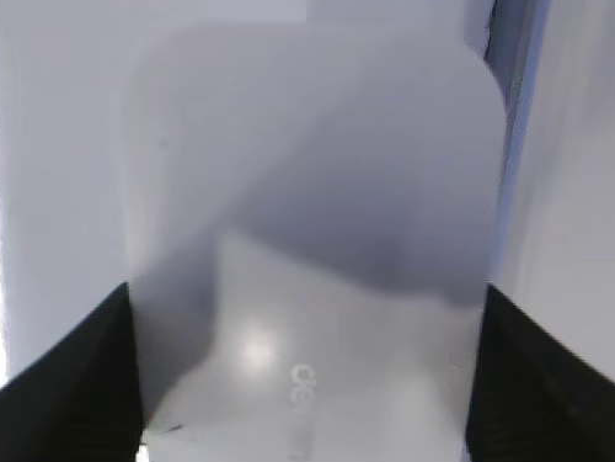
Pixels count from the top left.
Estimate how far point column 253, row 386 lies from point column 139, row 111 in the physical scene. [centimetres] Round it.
It's about 5 cm.

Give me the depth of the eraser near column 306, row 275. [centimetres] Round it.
Looks like 10 cm.

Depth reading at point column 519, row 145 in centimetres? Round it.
23 cm.

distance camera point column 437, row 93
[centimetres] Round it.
9 cm or so.

